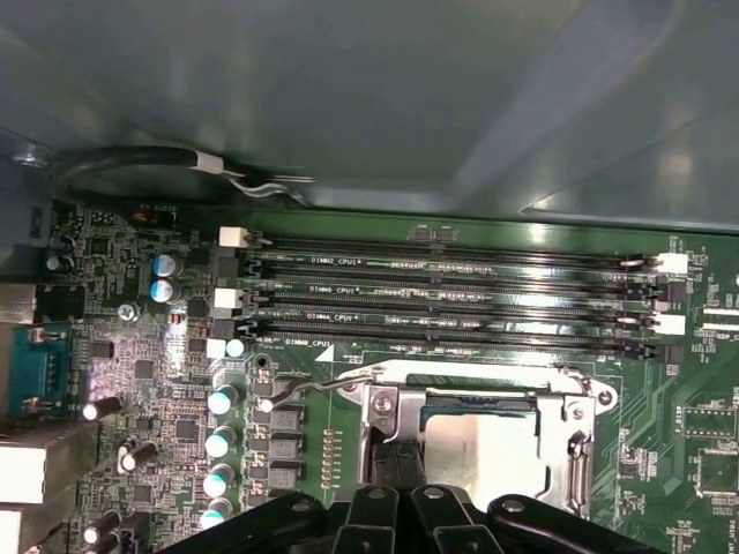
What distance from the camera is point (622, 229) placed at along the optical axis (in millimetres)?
169

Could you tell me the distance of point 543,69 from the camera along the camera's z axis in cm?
6.7

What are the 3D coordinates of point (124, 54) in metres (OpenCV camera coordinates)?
(-0.039, -0.036, 0.072)

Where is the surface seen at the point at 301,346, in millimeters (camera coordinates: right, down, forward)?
(-24, 23, 169)

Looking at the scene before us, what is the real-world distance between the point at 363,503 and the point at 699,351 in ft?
0.472

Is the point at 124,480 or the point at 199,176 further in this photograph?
the point at 124,480

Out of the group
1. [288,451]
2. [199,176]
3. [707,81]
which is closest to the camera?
[707,81]

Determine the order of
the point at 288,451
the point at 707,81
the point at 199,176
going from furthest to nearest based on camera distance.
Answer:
the point at 288,451 > the point at 199,176 > the point at 707,81

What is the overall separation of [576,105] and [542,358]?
11.2cm

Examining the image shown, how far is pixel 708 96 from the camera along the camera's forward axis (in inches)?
2.74

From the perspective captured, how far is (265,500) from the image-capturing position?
0.543 feet

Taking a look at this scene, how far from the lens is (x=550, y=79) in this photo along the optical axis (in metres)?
0.069

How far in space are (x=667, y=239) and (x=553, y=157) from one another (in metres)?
0.099

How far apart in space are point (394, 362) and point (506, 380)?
41mm

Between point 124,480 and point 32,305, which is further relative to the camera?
point 124,480

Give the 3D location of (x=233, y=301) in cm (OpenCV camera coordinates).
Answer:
(-4.4, 0.6, 15.0)

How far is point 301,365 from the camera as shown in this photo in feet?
0.553

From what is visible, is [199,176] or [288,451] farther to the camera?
[288,451]

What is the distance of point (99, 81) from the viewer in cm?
8.1

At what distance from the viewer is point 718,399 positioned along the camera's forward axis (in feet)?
0.560

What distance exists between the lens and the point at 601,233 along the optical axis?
0.169m

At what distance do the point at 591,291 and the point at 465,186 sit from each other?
7.1cm

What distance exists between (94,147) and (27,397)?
0.331 feet
